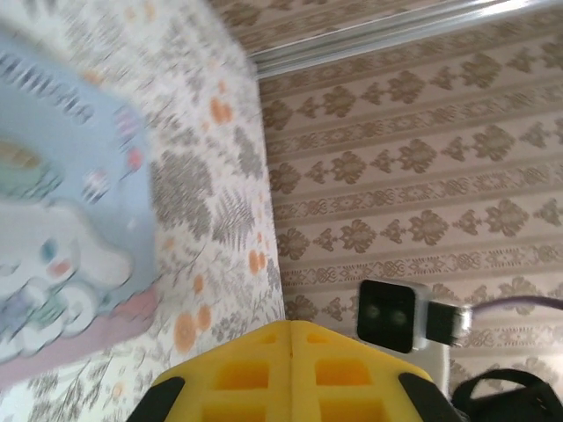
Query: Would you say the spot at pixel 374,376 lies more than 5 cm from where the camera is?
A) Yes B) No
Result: A)
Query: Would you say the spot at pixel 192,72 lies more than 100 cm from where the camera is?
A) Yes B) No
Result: B)
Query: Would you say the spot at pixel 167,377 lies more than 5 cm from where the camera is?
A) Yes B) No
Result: A)
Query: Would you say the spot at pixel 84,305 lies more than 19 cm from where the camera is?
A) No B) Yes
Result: A)
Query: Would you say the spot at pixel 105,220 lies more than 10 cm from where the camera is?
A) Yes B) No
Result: A)
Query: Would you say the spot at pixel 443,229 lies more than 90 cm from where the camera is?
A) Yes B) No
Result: B)
